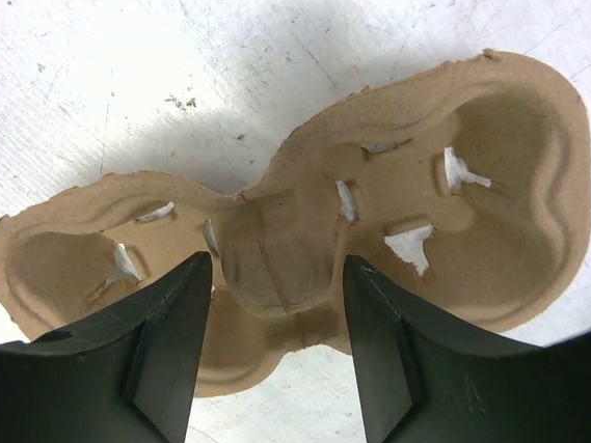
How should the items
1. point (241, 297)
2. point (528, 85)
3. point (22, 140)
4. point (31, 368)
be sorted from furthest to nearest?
1. point (22, 140)
2. point (241, 297)
3. point (528, 85)
4. point (31, 368)

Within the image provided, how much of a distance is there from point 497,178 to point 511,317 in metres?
0.051

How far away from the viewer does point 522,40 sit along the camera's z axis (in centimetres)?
15.0

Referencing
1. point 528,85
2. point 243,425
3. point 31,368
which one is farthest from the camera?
point 243,425

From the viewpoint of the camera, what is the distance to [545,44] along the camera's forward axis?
0.150 meters

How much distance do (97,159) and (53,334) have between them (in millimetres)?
116

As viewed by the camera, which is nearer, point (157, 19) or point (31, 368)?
point (31, 368)

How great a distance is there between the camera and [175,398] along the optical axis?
0.101 m

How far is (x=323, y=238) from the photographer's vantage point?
14.3cm

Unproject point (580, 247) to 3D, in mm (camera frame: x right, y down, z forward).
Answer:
(94, 9, 137)

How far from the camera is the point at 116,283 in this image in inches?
7.32

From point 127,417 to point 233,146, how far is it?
11.9 centimetres

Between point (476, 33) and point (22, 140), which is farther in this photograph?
point (22, 140)

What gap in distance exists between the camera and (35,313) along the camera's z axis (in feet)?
0.512

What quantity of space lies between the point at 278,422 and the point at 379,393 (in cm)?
17.9

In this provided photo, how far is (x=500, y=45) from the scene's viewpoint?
0.150 meters

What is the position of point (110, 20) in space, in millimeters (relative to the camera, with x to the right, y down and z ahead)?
(-69, -75, 147)

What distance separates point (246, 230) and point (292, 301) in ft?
0.098

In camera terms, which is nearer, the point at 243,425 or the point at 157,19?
the point at 157,19

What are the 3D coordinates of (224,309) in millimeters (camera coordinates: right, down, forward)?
(-32, 40, 185)

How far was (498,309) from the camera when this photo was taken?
15.1cm

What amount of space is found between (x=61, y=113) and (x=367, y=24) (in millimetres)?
126

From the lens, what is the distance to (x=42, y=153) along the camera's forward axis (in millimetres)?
171
